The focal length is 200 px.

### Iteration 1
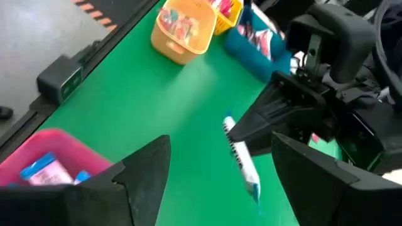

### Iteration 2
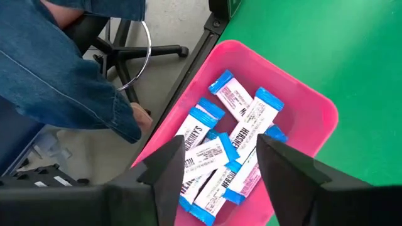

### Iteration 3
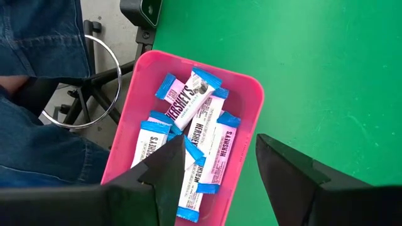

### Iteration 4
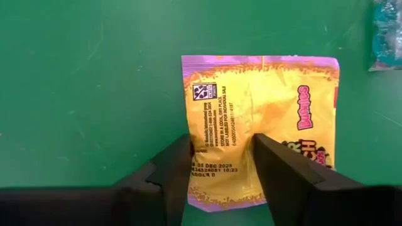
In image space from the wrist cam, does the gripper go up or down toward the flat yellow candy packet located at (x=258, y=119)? up
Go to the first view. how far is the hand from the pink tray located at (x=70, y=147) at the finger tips about 18.5 centimeters
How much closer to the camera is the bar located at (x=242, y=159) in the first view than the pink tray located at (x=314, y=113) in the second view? 2.8 centimeters
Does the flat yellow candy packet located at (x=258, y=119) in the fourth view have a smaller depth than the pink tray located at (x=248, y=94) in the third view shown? yep
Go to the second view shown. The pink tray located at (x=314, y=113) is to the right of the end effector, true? yep
